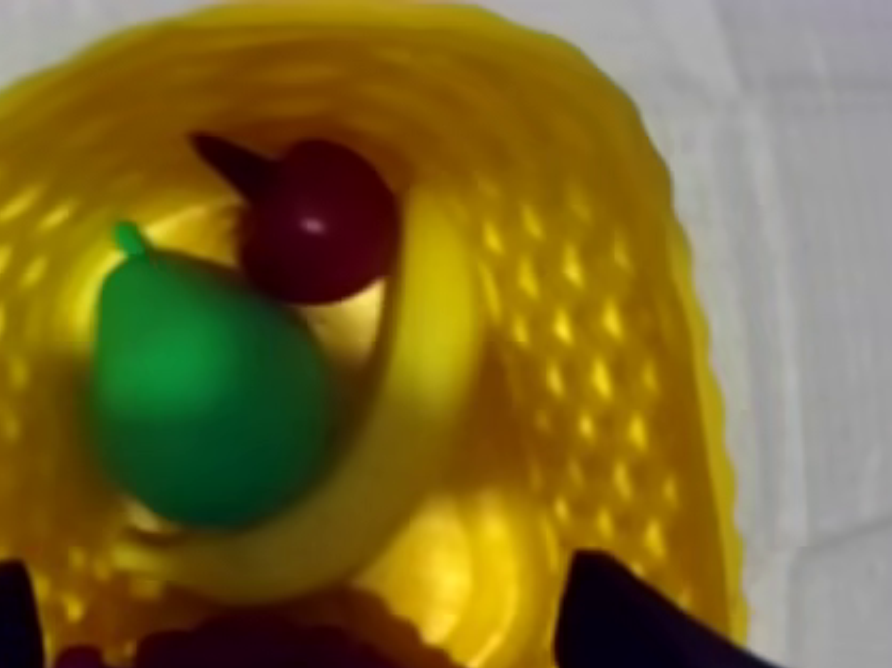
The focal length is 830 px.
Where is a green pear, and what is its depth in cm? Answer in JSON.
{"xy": [205, 393], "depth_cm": 20.1}
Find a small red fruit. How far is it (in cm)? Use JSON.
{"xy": [323, 220], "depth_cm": 21.0}
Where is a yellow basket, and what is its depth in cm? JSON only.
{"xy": [660, 321], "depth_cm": 17.5}
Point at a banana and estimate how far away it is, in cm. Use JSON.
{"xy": [391, 436], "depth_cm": 23.1}
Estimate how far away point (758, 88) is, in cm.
26.0
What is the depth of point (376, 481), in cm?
23.1
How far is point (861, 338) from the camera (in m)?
0.27
